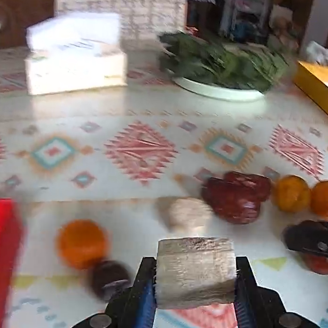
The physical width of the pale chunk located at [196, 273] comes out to 0.031 meters.
